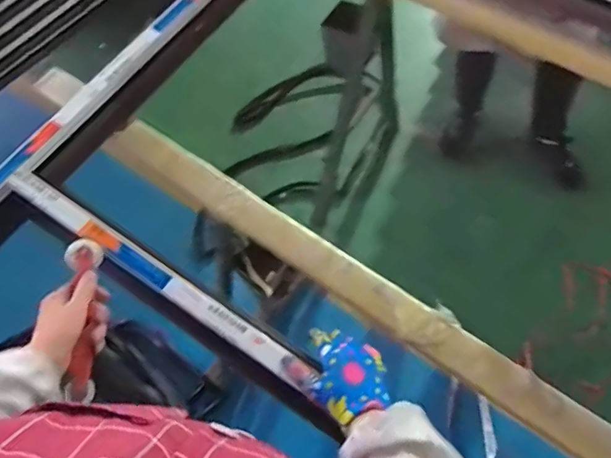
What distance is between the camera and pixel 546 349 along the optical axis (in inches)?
60.29

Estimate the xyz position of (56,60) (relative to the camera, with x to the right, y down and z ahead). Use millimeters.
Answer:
(-1038, -700, 2059)

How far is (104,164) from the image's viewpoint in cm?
80.7

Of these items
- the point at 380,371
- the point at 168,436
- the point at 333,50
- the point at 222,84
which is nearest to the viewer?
the point at 168,436

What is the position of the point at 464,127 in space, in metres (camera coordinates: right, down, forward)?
(0.601, -0.382, 1.864)

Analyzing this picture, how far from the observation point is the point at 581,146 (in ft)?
5.54

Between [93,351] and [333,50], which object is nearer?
[93,351]

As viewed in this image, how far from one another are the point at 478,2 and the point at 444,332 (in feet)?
2.50

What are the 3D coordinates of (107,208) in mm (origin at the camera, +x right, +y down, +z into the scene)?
(-332, -34, 829)

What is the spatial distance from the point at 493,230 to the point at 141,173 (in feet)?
4.25

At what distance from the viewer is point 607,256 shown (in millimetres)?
1604

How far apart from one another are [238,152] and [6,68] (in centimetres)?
92.9

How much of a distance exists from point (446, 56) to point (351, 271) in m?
1.67

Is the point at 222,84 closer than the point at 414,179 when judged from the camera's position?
Yes

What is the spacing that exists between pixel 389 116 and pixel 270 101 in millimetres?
456

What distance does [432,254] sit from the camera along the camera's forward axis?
1.75 meters

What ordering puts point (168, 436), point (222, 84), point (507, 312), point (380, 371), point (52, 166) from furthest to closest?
1. point (507, 312)
2. point (222, 84)
3. point (52, 166)
4. point (380, 371)
5. point (168, 436)

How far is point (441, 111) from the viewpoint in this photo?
6.083 ft

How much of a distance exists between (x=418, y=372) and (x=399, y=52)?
1.32 meters

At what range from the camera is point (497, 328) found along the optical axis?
166.1 cm

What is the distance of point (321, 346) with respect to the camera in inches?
23.29

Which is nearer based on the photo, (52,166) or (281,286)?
(52,166)

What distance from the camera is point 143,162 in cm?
80.5
